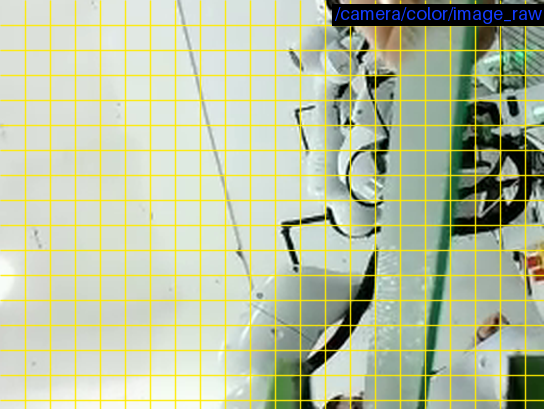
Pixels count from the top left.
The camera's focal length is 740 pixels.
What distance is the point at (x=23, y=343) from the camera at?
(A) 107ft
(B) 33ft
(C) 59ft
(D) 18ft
(D) 18ft
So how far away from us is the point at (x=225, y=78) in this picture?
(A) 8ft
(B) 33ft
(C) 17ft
(C) 17ft
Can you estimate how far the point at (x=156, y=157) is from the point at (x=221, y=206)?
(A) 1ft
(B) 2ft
(B) 2ft
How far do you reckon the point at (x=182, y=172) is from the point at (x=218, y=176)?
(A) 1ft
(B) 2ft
(A) 1ft
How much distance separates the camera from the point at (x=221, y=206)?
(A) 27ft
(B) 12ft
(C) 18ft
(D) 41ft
(C) 18ft
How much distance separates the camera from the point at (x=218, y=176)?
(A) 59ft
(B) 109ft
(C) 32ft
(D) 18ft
(D) 18ft
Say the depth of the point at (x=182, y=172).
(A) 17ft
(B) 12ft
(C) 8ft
(A) 17ft
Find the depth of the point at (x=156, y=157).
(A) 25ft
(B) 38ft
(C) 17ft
(C) 17ft
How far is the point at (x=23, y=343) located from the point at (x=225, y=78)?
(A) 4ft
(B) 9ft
(B) 9ft
